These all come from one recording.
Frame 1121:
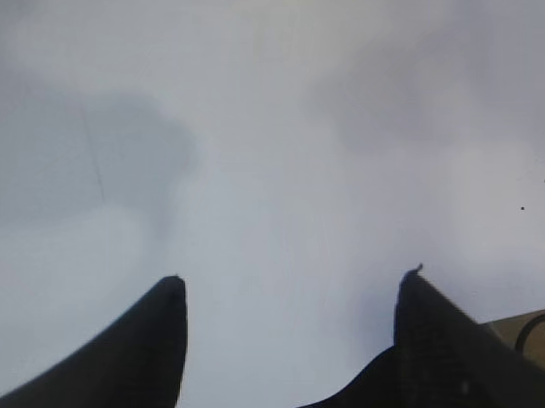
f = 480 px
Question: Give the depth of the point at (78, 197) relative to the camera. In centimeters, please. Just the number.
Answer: 27.9

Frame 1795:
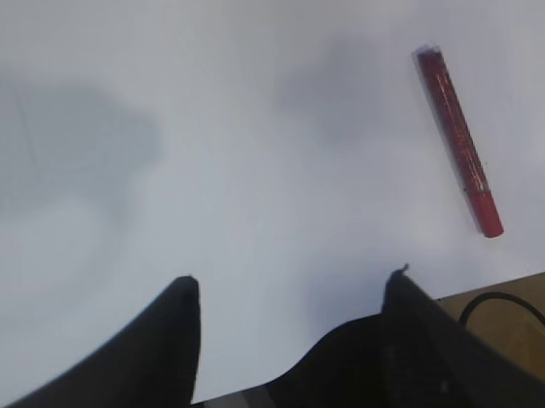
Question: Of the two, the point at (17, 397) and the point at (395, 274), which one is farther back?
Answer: point at (395, 274)

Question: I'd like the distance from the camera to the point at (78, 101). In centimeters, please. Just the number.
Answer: 26.0

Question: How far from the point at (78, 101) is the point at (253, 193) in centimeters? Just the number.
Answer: 10.8

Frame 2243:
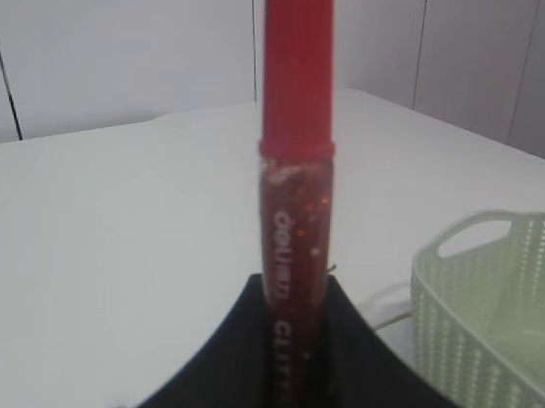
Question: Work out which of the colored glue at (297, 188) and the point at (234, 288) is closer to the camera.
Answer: colored glue at (297, 188)

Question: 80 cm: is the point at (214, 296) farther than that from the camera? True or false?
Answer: false

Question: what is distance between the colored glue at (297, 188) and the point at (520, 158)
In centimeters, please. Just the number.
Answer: 65.1

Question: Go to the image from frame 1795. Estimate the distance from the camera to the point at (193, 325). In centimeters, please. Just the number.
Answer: 11.1

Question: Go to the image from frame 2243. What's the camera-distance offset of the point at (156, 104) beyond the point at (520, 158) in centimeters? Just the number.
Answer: 17.5

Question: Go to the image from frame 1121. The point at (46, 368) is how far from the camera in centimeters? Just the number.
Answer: 28.4

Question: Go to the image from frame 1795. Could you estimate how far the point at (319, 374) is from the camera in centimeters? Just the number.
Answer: 30.4

